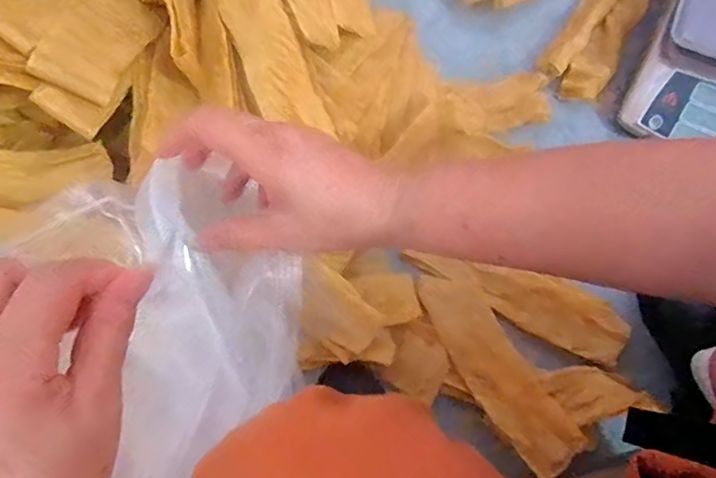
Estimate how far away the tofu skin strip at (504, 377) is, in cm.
63.8
